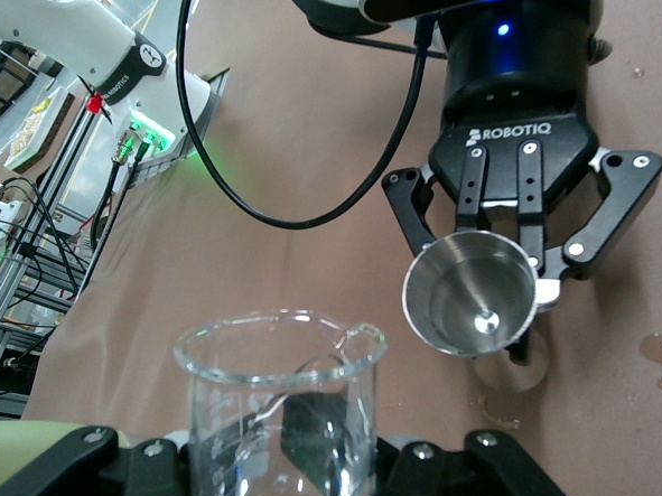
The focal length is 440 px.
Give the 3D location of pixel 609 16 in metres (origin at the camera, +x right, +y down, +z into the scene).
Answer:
(0.230, -0.191, 0.357)

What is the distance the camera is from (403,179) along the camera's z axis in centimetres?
24.5

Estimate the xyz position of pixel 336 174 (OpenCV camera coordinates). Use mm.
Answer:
(6, -81, 475)

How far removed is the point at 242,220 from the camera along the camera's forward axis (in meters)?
0.54

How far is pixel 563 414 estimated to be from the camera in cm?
24.9

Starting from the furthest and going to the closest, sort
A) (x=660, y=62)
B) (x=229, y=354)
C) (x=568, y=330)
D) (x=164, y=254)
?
(x=164, y=254) > (x=660, y=62) > (x=568, y=330) > (x=229, y=354)

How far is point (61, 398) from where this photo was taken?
609 millimetres

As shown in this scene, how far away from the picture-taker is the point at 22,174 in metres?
1.55

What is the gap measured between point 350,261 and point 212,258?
21.8cm

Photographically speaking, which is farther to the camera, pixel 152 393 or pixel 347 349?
pixel 152 393

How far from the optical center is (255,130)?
0.63m

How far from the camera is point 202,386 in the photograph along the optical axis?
0.11 m

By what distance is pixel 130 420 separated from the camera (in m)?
0.49

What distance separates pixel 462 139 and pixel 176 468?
202 millimetres

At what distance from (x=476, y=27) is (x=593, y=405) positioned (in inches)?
8.64

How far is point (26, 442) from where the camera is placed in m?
0.29

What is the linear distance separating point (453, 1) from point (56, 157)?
4.951 feet

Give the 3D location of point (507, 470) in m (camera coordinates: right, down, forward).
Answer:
(0.040, 0.051, 0.098)

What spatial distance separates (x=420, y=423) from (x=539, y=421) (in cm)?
7.7

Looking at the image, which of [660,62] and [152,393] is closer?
[660,62]

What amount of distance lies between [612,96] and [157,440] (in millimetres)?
370

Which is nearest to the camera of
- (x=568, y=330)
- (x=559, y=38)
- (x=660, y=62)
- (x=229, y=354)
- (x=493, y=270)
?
(x=229, y=354)

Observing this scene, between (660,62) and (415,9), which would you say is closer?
(415,9)
